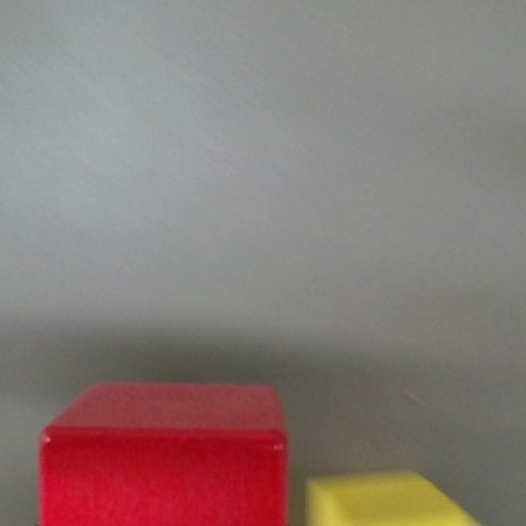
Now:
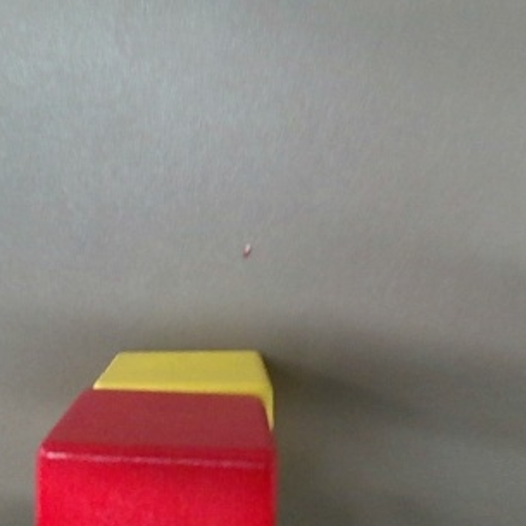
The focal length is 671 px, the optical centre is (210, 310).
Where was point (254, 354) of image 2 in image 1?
[425, 479]
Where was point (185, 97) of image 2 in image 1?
[374, 290]
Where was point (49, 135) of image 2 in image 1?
[271, 322]
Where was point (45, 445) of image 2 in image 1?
moved
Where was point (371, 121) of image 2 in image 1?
[509, 303]
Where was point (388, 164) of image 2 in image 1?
[521, 333]
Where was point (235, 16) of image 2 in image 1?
[412, 230]
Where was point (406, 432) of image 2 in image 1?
out of view
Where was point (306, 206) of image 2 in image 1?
[461, 366]
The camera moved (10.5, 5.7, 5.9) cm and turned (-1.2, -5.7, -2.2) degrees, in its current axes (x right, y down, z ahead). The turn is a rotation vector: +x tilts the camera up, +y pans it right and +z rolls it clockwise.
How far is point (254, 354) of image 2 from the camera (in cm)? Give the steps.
In image 1: (425, 479)
Lens distortion: small
Corrected for the turn = (425, 479) rotated by (1.2, 5.7, 2.2) degrees = (493, 480)
Parallax in x = 493 - 254 = 239 px
Pixels from centre = 493 - 210 = 283 px
Depth = (focal length * move right - pixels from centre * move ahead) / parallax = (671 * 10.5 - 283 * 5.9) / 239 = (7045.5 - 1669.7) / 239 = 5375.8 / 239 = 22.5 cm
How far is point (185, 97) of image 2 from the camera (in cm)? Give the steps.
In image 1: (374, 290)
Lens distortion: small
Corrected for the turn = (374, 290) rotated by (1.2, 5.7, 2.2) degrees = (448, 283)
Parallax in x = 448 - 185 = 263 px
Pixels from centre = 448 - 210 = 238 px
Depth = (focal length * move right - pixels from centre * move ahead) / parallax = (671 * 10.5 - 238 * 5.9) / 263 = (7045.5 - 1404.2) / 263 = 5641.3 / 263 = 21.4 cm
